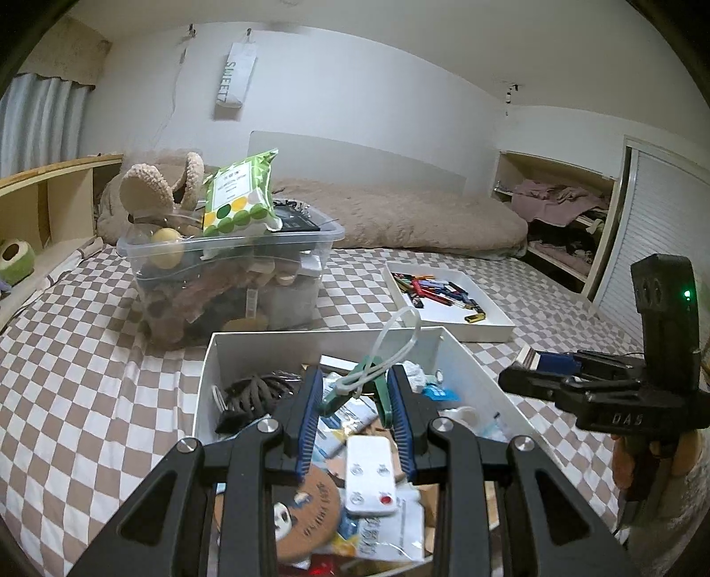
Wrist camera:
the spot at x=280, y=270 vs the spot at x=561, y=407 depth delta - 32.0 centimetres
distance the spot at x=363, y=257 to the spot at x=210, y=114 - 89.6 centimetres
the spot at x=194, y=284 range from camera - 36.3 centimetres
the spot at x=318, y=528 depth - 13.5 centimetres
distance the spot at x=464, y=155 to the spot at x=318, y=528 - 165.5 centimetres
viewer distance to the spot at x=210, y=114 - 81.5 centimetres
